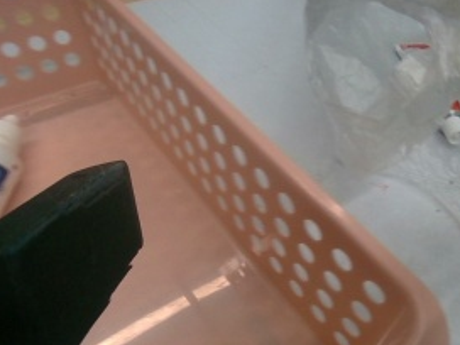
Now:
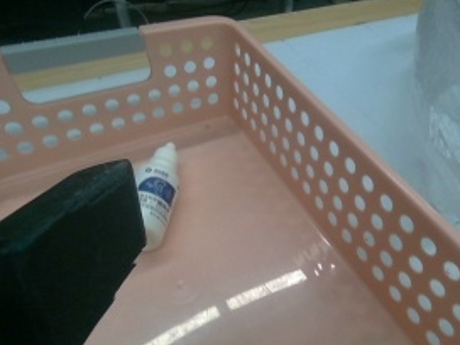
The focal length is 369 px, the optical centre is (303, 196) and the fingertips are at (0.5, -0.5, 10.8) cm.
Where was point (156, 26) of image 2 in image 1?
out of view
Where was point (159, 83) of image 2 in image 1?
out of view
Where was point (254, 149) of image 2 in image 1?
[132, 120]
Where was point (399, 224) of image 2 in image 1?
[281, 205]
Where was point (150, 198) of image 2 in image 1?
out of view
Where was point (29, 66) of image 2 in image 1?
out of view
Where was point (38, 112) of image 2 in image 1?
out of view
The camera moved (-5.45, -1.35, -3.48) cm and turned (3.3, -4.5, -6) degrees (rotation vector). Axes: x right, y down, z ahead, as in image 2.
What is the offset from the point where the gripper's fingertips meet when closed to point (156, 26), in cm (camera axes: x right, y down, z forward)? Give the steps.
In image 1: out of view, so can't triangulate
Depth by eye ≈ 24.8 cm
Right of the camera ≈ -10.0 cm
Down from the camera ≈ -11.6 cm
From the fingertips = (right, down, depth) - fingertips = (-10.0, -11.6, 24.8) - (0.5, -0.5, 10.8) = (-10.5, -11.1, 14.0) cm
Would closing now pinch that exact spot? no
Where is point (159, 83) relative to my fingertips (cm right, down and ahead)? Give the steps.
In image 1: out of view, so can't triangulate
Depth by eye ≈ 26.7 cm
Right of the camera = (x - centre x) · depth / focal length = (159 - 303) · 26.7 / 369 = -10.4 cm
Down from the camera = (y - centre y) · depth / focal length = (83 - 196) · 26.7 / 369 = -8.2 cm
From the fingertips = (right, down, depth) - fingertips = (-10.4, -8.2, 26.7) - (0.5, -0.5, 10.8) = (-10.9, -7.7, 15.9) cm
Would closing now pinch that exact spot? no
